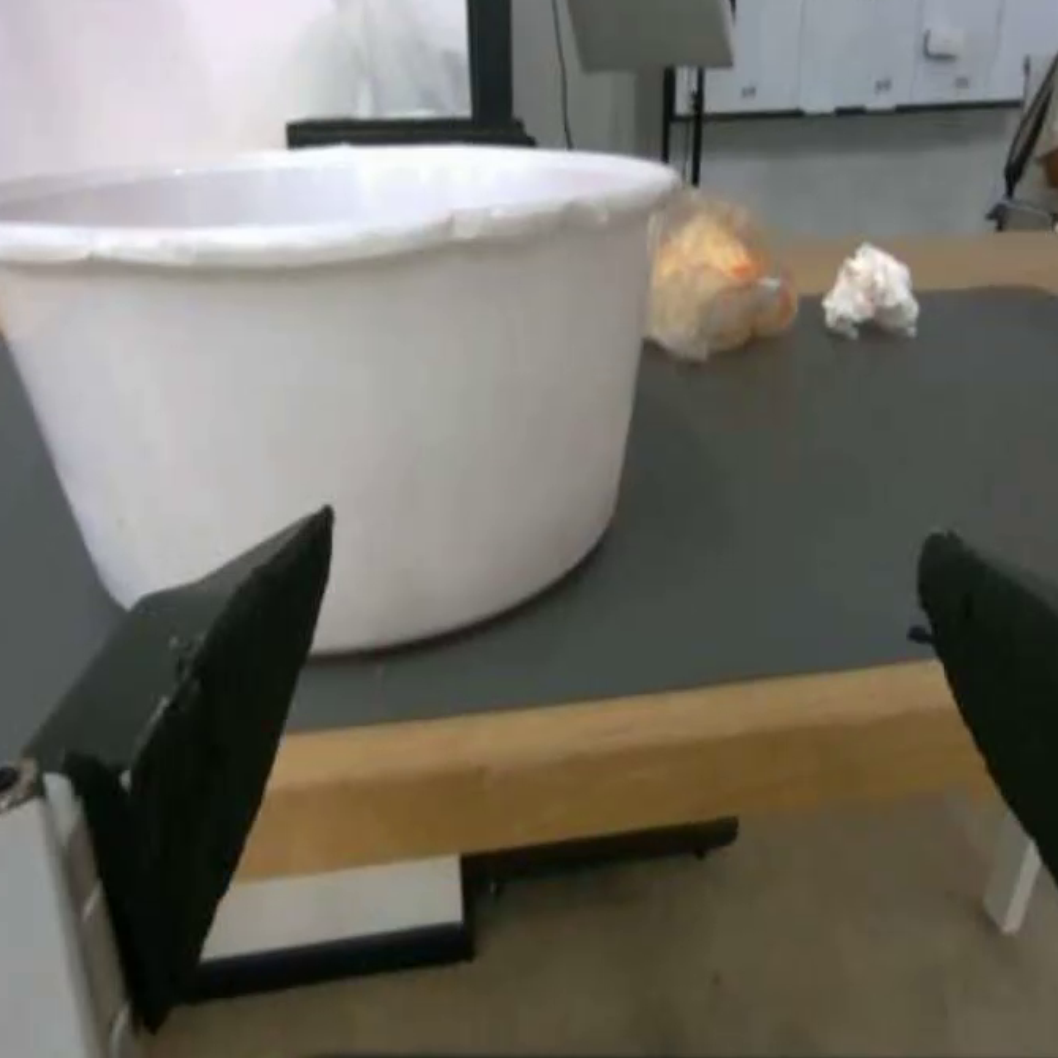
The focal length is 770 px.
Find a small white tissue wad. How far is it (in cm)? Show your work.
Pixel: (873, 288)
Edges: (829, 291), (911, 289)
Size in pixels = √((911 - 829)² + (291 - 289)²) = 82 px
Physical size ≈ 4.9 cm
Depth = focal length × physical size / size in pixels = 770 × 4.9 / 82 = 46.0 cm
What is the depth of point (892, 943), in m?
1.141
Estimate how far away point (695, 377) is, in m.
0.429
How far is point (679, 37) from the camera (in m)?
1.747
